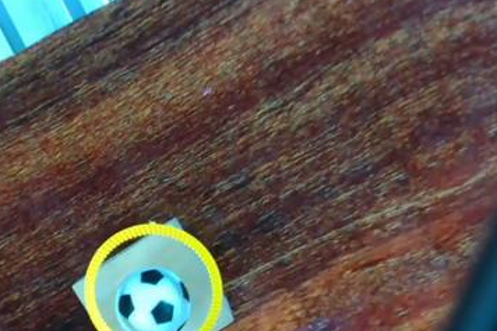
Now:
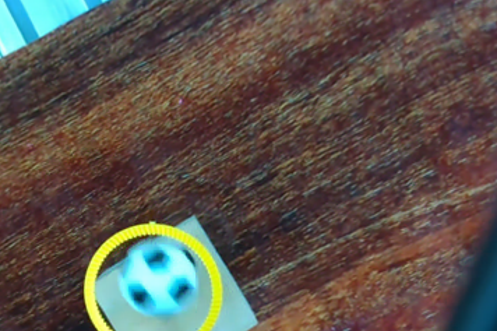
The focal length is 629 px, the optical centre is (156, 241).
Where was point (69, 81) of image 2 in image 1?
[54, 89]
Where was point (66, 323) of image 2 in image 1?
[53, 321]
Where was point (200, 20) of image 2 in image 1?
[179, 31]
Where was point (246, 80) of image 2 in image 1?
[224, 88]
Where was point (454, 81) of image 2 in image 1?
[423, 89]
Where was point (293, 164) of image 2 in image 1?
[270, 168]
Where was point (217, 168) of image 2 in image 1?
[197, 172]
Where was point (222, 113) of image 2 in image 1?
[201, 120]
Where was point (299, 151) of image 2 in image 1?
[275, 156]
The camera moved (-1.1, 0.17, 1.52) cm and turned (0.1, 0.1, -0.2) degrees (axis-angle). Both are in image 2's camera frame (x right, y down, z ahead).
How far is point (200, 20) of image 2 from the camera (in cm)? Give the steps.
In image 1: (179, 31)
Lens distortion: small
With the camera's turn undone = (179, 31) rotated by (-0.1, -0.1, 0.2) degrees = (179, 32)
Shift in x = 179 - 200 = -21 px
Pixels from centre = 179 - 156 = 23 px
Depth = (focal length * move right - pixels from centre * move ahead) / shift = (629 * (-1.1) - 23 * 1.52) / (-21) = (-691.9 - 34.96) / (-21) = -726.86 / (-21) = 34.6 cm
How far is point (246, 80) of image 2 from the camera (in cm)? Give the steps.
In image 1: (224, 88)
Lens distortion: small
With the camera's turn undone = (224, 88) rotated by (-0.1, -0.1, 0.2) degrees = (223, 89)
Shift in x = 223 - 246 = -23 px
Pixels from centre = 223 - 156 = 67 px
Depth = (focal length * move right - pixels from centre * move ahead) / shift = (629 * (-1.1) - 67 * 1.52) / (-23) = (-691.9 - 101.84) / (-23) = -793.74 / (-23) = 34.5 cm
